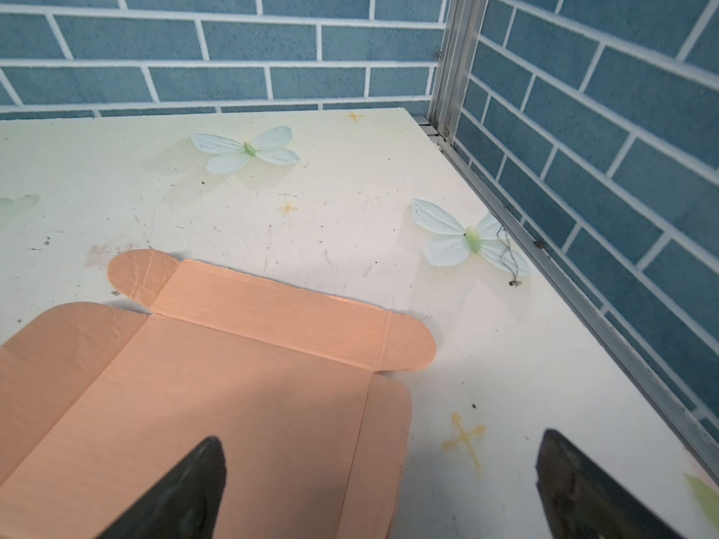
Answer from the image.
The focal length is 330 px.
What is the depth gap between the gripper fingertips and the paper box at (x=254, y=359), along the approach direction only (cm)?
8.4
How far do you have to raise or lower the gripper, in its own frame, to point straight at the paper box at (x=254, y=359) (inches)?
down by 1.7
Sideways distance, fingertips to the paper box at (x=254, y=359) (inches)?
left by 2.7
